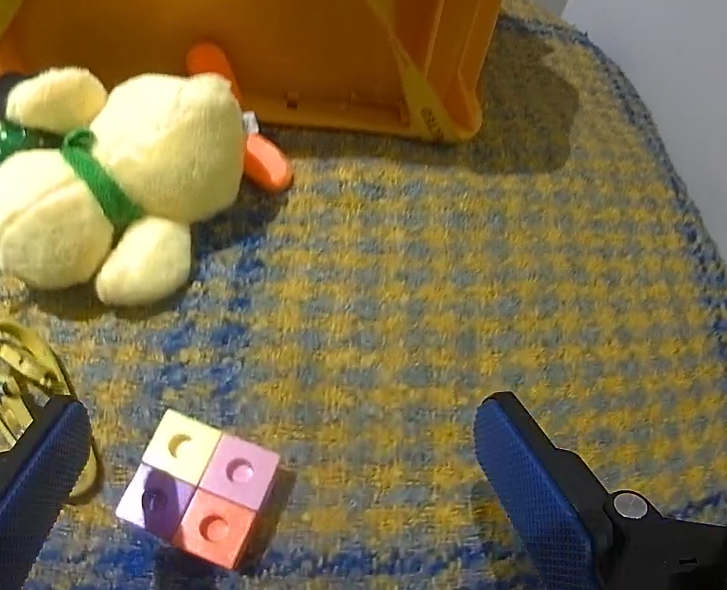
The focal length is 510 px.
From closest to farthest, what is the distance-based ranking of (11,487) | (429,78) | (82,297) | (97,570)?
1. (11,487)
2. (97,570)
3. (82,297)
4. (429,78)

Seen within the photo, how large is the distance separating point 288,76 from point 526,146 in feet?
0.437

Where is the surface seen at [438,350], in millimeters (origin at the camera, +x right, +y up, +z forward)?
(29, -22, 196)

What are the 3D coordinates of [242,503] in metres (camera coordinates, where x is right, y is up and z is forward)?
(-0.034, -0.063, 0.139)

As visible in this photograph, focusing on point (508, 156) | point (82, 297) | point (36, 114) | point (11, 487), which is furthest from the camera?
point (508, 156)

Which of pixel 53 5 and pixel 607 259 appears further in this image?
pixel 607 259

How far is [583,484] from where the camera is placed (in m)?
0.081

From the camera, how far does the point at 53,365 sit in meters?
0.159

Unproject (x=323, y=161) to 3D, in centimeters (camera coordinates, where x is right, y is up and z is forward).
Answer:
(-1.8, 6.4, 23.7)

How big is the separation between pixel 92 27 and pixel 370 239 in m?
0.168

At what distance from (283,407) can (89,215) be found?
0.099m

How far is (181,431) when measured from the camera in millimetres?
147

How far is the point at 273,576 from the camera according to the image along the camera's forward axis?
0.144 metres

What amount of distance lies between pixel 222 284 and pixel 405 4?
0.137 meters

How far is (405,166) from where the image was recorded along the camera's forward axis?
0.241 metres

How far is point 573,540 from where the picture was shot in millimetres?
73

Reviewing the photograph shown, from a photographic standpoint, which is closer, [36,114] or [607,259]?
[36,114]

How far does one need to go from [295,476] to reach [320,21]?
18.6cm

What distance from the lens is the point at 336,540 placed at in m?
0.154

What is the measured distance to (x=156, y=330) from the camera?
183mm

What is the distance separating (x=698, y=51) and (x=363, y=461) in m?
0.341

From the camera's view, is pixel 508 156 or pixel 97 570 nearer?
pixel 97 570

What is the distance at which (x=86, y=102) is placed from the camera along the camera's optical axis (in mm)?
173
